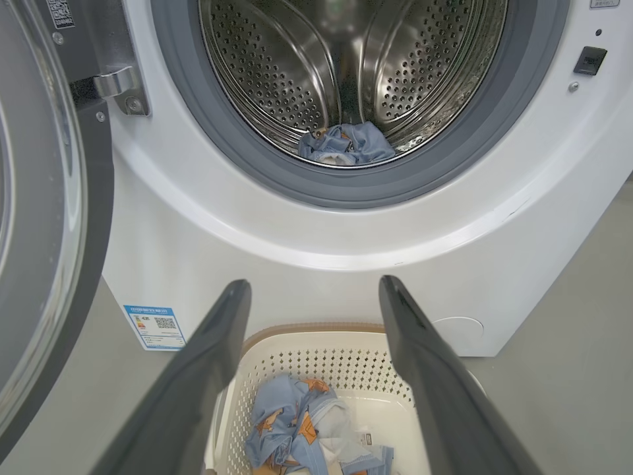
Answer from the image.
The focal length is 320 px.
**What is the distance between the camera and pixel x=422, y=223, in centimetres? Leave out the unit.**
36.6

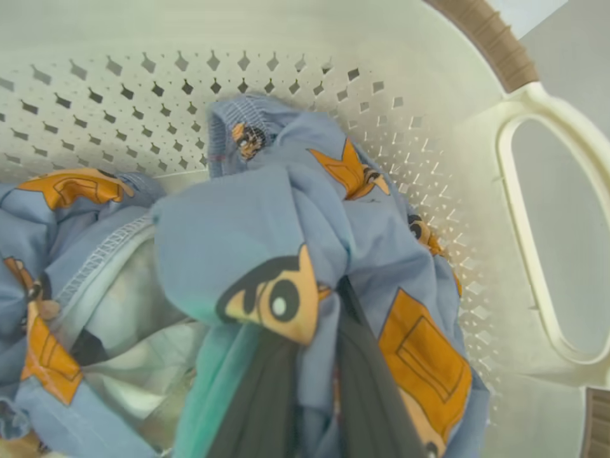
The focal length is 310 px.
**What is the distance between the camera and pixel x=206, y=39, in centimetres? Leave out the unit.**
10.9

